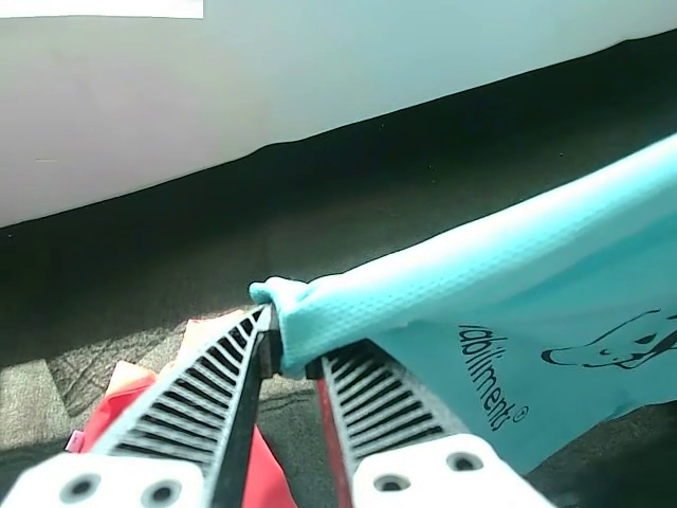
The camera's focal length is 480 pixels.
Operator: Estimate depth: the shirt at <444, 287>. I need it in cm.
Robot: 11.8
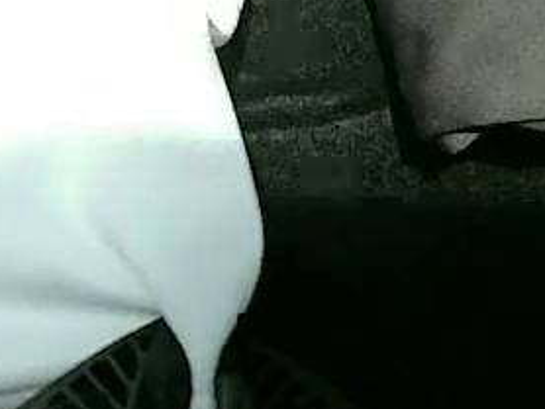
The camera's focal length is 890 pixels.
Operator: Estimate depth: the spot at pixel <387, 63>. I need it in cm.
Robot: 19.3
